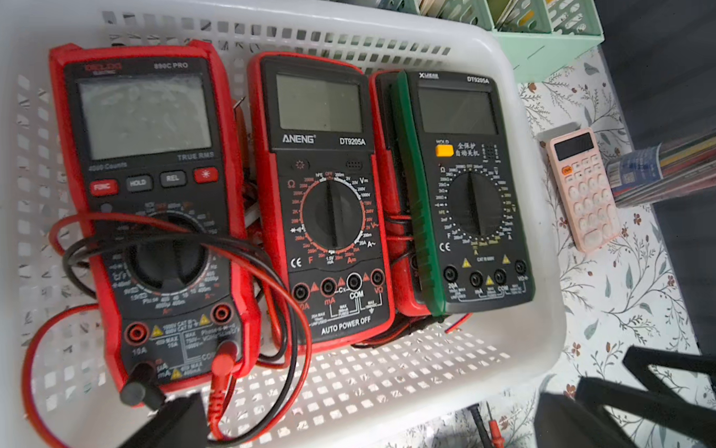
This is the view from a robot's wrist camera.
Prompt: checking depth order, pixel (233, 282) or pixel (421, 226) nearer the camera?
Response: pixel (233, 282)

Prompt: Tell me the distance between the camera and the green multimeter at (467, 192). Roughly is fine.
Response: approx. 25 cm

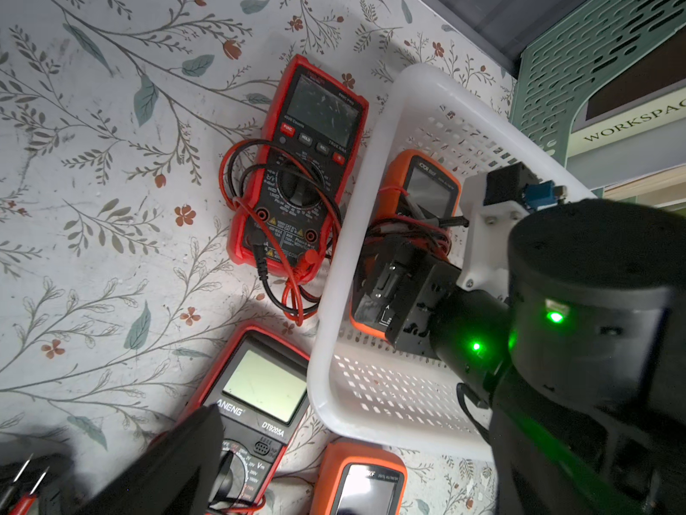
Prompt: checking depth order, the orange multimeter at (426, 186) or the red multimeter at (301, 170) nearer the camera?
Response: the red multimeter

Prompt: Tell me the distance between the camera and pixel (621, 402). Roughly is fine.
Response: approx. 11 cm

